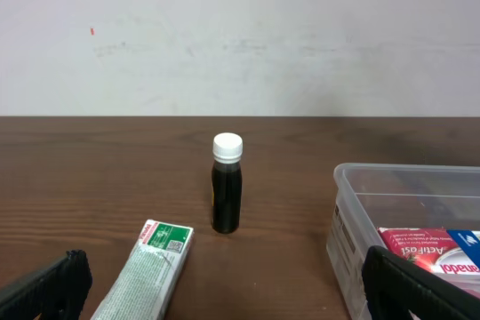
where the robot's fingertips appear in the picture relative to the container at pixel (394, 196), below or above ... below
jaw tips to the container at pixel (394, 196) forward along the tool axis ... 7.0 inches
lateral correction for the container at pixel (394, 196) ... right
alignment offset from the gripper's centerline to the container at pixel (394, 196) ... right: 7.1 inches / down: 3.5 inches
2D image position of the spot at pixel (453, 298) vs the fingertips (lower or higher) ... lower
